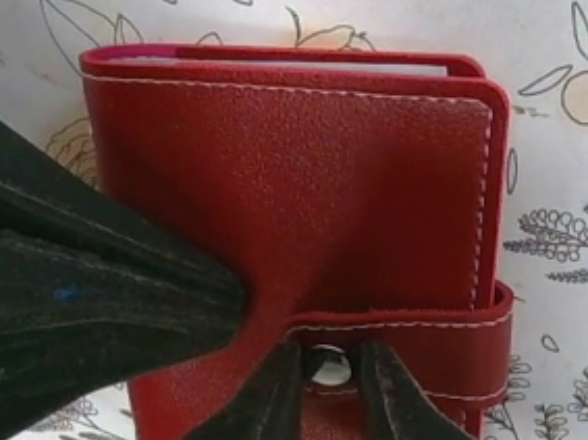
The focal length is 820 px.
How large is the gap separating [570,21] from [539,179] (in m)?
0.03

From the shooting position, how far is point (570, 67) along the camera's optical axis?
0.14 m

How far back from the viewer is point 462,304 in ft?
0.47

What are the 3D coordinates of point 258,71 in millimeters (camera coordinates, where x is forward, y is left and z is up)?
(138, 6, 25)

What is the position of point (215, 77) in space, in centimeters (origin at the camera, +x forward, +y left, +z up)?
(14.1, 1.3, 2.4)

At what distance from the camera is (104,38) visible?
16.3 cm

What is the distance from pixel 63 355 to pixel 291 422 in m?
0.04

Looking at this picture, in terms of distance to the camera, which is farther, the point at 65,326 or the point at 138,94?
the point at 138,94

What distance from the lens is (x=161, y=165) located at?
0.15 m

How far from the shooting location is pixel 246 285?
15.5 centimetres

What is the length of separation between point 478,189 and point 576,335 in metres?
0.04

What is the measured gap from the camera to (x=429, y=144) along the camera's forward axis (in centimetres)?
13.4

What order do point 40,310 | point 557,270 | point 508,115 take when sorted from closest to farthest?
point 40,310
point 508,115
point 557,270

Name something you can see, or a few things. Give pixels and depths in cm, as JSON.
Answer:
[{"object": "card holder", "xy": [298, 183], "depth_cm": 14.4}]

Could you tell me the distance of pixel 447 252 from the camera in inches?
5.48

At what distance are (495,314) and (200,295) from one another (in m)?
0.05

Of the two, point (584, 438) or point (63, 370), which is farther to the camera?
point (584, 438)

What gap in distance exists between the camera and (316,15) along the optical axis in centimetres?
14.7
